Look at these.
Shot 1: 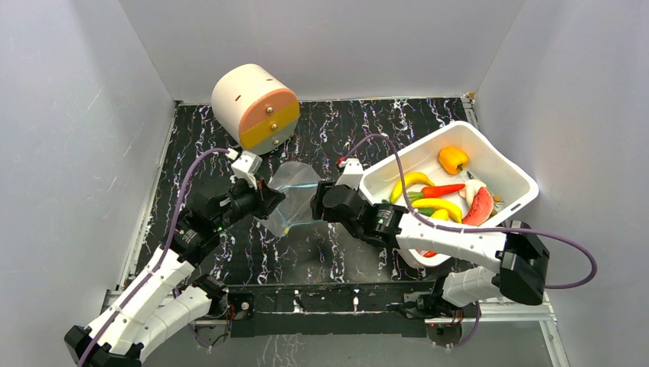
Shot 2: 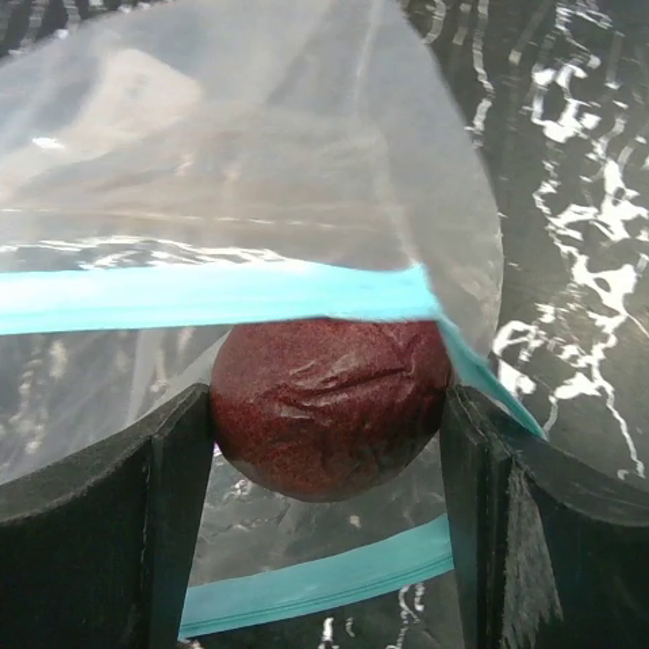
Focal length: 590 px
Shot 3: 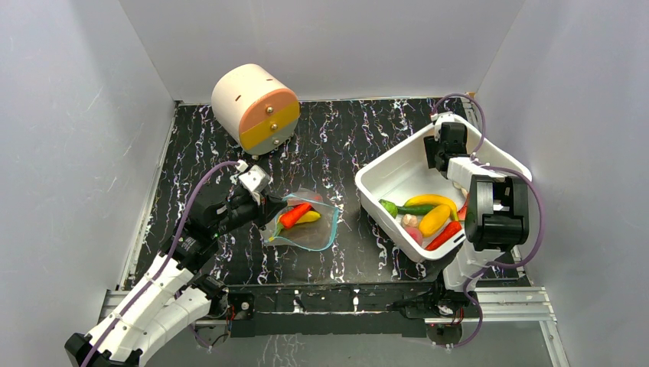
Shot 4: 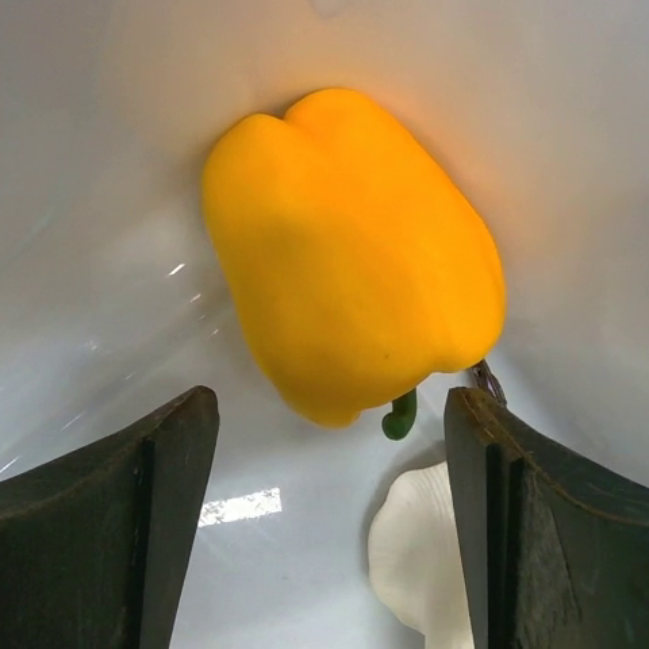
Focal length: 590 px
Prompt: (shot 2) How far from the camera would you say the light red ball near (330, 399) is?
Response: 0.124 m

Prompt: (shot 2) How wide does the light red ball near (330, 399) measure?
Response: 0.052 m

